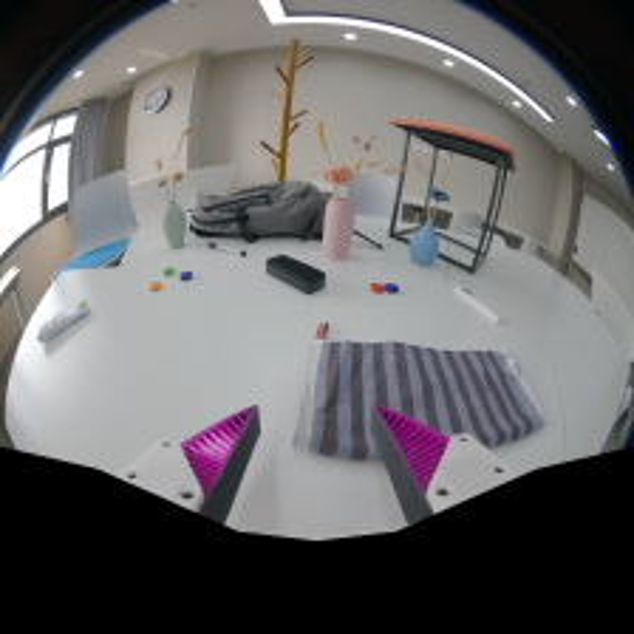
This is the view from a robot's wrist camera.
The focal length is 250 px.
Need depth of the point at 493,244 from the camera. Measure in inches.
~47.1 inches

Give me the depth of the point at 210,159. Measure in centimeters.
~221.8 centimeters

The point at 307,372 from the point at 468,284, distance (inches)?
~21.7 inches

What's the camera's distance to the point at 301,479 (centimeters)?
~19.0 centimeters

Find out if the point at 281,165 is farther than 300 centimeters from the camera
no

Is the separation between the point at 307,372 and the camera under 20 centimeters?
no

